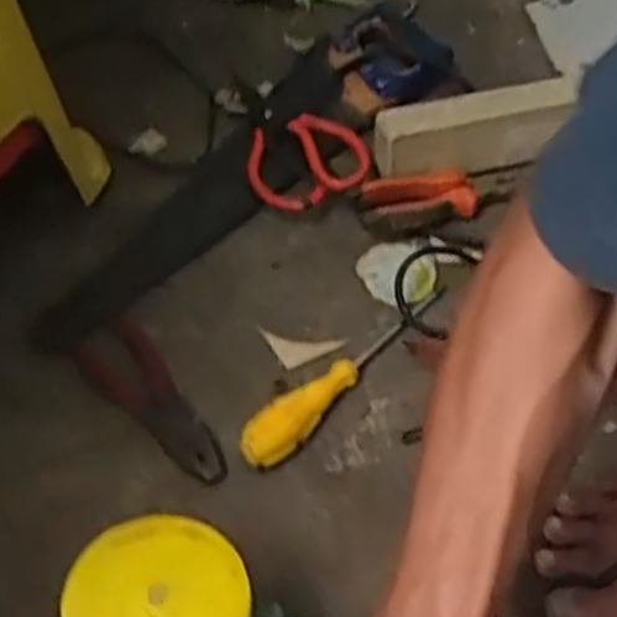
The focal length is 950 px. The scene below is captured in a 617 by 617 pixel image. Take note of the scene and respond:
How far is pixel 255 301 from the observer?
2.459 feet

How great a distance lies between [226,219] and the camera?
810 mm

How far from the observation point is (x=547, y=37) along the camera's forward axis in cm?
96.5

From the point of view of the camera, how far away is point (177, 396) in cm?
68.7

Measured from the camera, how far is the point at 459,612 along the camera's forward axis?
39.1 cm

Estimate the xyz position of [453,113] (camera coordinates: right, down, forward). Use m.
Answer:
(0.122, -0.163, 0.810)

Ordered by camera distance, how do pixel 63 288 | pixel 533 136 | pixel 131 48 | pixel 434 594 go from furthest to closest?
pixel 131 48, pixel 533 136, pixel 63 288, pixel 434 594

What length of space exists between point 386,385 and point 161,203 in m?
0.258

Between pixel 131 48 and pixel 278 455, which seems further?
pixel 131 48

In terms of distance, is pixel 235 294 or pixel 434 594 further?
pixel 235 294

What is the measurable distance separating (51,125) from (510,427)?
463 millimetres

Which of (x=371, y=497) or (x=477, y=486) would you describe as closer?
(x=477, y=486)

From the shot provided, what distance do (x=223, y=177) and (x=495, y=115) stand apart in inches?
9.31

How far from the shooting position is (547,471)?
404mm

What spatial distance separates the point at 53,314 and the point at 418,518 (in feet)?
1.290

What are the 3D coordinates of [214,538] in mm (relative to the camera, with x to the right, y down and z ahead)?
(-50, 122, 498)

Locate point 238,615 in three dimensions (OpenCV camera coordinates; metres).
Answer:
(-0.036, 0.155, 0.473)

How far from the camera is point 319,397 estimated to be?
66.8 cm

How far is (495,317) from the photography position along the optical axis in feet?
1.340

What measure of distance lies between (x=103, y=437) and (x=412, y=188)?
324mm

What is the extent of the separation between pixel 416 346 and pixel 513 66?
0.397 metres

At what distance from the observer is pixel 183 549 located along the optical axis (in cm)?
49.5

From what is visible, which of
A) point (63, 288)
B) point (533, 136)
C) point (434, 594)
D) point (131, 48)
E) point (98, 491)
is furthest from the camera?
point (131, 48)
